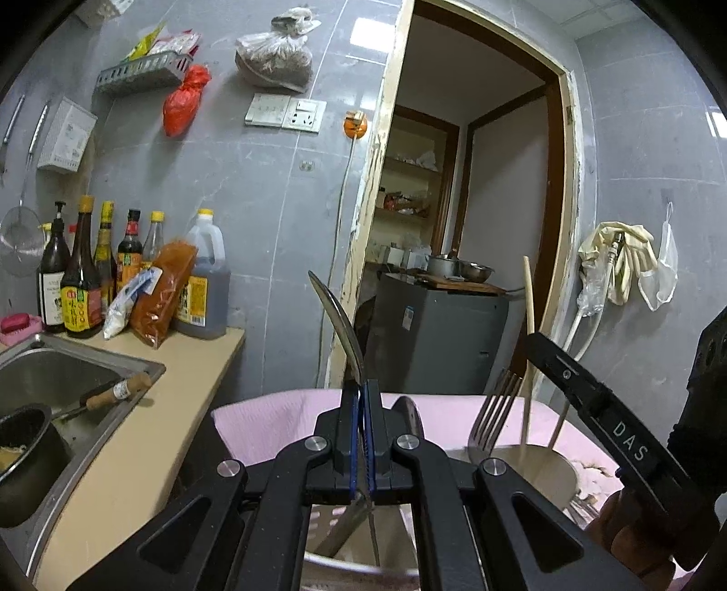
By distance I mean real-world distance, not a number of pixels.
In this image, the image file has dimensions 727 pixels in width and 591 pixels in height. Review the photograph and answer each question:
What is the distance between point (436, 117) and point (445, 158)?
351mm

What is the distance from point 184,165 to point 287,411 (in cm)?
56.6

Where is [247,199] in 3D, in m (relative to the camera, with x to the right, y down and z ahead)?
(-0.236, -0.249, 0.525)

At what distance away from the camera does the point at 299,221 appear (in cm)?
56.2

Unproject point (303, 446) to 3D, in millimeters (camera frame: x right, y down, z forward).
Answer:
(-17, 40, 78)

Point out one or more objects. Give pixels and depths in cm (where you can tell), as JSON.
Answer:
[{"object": "grey cabinet", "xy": [436, 337], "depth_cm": 111.0}, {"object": "fork", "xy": [493, 418]}, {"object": "pink cloth", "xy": [273, 418], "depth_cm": 31.5}, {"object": "steel sink", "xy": [64, 378]}, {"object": "white holder", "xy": [541, 473], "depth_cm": 13.3}, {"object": "metal spoon", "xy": [339, 328]}]

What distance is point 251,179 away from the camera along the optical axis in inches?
20.23

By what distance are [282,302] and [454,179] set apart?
1.74m

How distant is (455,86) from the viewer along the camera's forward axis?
4.210 ft

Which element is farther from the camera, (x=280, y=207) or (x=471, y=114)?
(x=471, y=114)

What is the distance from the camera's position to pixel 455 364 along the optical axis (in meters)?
1.18

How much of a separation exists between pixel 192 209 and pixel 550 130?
1.25 m

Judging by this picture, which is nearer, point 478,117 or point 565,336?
point 565,336

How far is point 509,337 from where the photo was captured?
1.20 m

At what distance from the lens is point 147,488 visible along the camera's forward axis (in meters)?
0.16

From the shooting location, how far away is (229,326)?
0.58 meters

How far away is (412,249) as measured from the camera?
6.332ft

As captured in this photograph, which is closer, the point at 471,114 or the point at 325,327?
the point at 325,327
